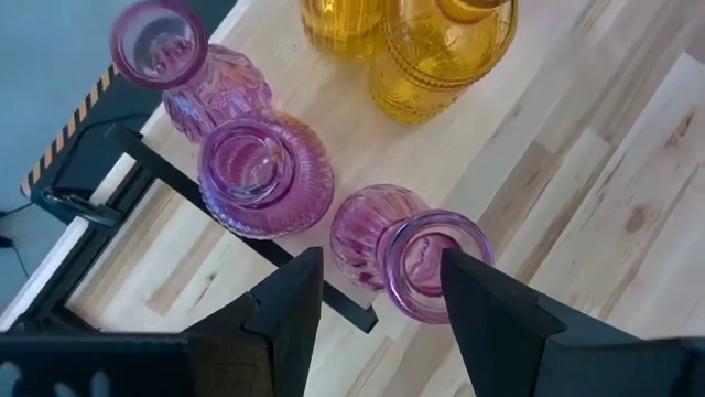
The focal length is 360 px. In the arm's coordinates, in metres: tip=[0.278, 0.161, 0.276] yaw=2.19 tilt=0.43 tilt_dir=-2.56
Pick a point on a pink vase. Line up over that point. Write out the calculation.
Pink vase: pixel (177, 71)
Going straight down, the gripper lands at: (361, 239)
Gap right in the picture ≈ -0.082 m
Gap up in the picture ≈ 0.076 m
Picture right, in the arm's axes = (cos(yaw), sin(yaw)) = (cos(2.19), sin(2.19)) = (-0.580, 0.814)
Picture up, in the arm's axes = (-sin(yaw), cos(yaw)) = (-0.814, -0.580)
Move = gap right × picture right + gap up × picture up = -0.082 × (-0.580, 0.814) + 0.076 × (-0.814, -0.580) = (-0.014, -0.111) m
Goal = tip + move = (0.278, 0.161) + (-0.014, -0.111) = (0.264, 0.050) m
Length of the move = √((-0.014)² + (-0.111)²) = 0.112 m
Lined up before the move (within 0.02 m)? 0.112 ≥ 0.02, so no
